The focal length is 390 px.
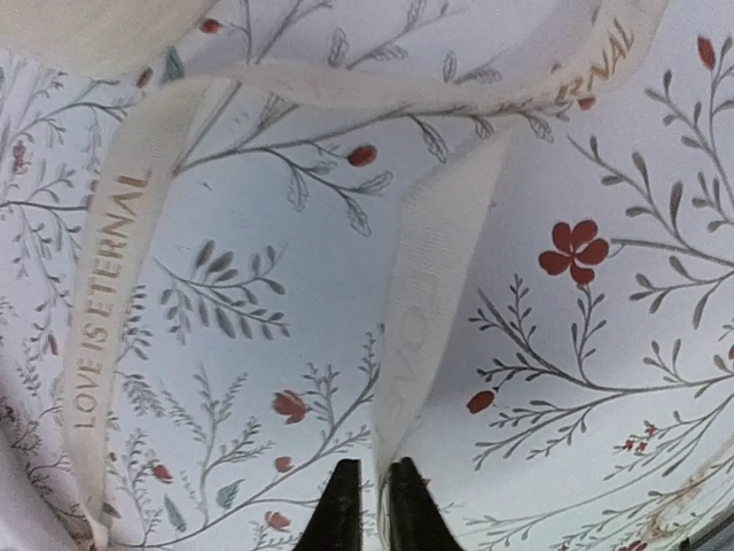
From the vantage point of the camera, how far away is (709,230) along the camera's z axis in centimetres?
8.6

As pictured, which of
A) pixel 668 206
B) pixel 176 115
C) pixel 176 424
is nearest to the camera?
pixel 668 206

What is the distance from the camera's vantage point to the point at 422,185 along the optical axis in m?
0.10

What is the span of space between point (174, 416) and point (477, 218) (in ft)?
0.42

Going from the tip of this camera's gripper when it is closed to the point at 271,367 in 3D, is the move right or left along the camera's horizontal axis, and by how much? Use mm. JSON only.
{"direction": "left", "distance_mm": 32}

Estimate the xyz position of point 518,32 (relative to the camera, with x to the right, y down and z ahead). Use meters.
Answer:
(0.042, -0.067, 0.089)

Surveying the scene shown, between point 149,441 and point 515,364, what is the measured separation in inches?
5.70

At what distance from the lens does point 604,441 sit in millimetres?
101

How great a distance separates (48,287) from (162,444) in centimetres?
8.8

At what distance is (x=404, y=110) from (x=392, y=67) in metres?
0.01

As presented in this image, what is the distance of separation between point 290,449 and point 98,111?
0.14 m

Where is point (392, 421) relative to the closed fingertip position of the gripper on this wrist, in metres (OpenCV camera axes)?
(0.006, -0.007, 0.020)

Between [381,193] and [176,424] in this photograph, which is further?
[176,424]

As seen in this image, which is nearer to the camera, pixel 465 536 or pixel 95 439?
pixel 465 536

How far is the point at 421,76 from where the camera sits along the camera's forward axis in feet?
0.32

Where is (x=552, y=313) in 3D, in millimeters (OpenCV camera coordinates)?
(50, 11, 99)

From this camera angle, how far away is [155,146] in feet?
0.36

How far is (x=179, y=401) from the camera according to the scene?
0.421ft

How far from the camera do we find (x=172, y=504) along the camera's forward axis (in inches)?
5.56

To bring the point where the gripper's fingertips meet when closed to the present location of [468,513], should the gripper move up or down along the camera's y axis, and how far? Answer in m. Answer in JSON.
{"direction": "down", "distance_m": 0.030}

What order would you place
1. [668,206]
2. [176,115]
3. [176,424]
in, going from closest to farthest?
[668,206]
[176,115]
[176,424]

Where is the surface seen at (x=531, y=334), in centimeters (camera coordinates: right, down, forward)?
(4.5, 1.7, 10.1)

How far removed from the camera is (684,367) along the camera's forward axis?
0.09 meters

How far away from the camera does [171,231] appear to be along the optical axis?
0.387ft

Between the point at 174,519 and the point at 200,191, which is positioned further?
the point at 174,519

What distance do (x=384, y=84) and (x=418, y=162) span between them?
2.4cm

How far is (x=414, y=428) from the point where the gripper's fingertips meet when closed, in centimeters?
2.3
